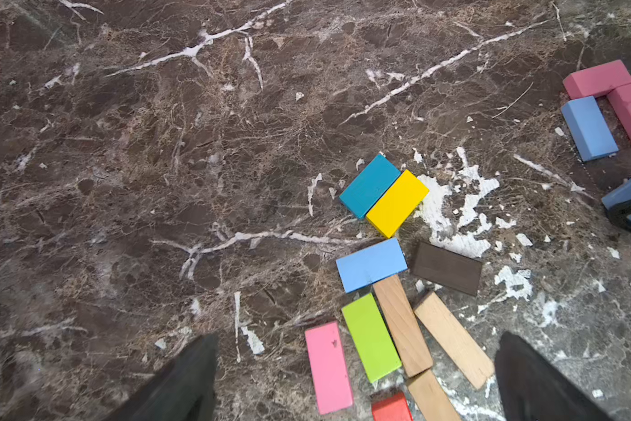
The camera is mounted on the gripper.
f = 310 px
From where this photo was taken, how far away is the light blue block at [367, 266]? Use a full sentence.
The camera sees the light blue block at [367, 266] at a depth of 11 in.
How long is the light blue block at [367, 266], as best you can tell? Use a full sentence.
Measured along its longest side, the light blue block at [367, 266] is about 2 in.
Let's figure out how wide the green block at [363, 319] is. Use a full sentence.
The green block at [363, 319] has a width of 1 in.
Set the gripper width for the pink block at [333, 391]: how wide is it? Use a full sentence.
Side to side, the width of the pink block at [333, 391] is about 1 in.
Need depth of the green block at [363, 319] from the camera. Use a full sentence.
The camera sees the green block at [363, 319] at a depth of 10 in.
